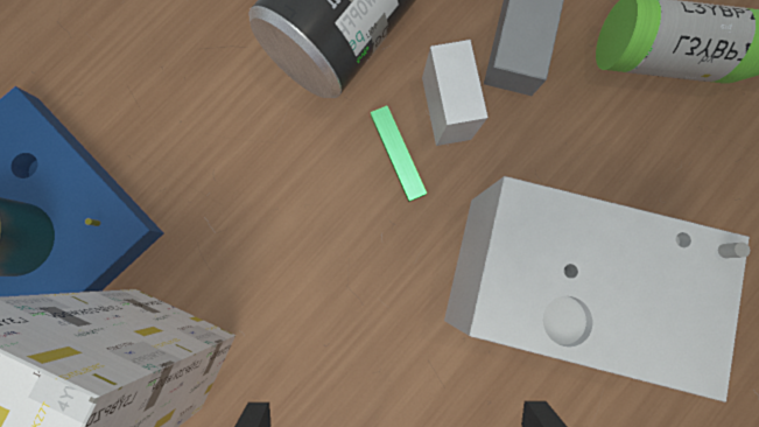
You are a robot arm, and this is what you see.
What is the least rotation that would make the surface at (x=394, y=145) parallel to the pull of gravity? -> 89 degrees
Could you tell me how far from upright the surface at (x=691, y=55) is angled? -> 35 degrees
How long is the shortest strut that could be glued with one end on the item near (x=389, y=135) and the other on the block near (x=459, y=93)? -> 23 mm
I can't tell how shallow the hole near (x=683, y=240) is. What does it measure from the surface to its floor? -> 8 mm
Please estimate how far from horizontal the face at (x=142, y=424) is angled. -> 90 degrees
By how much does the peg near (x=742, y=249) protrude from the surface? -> 10 mm
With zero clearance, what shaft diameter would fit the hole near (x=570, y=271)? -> 8 mm
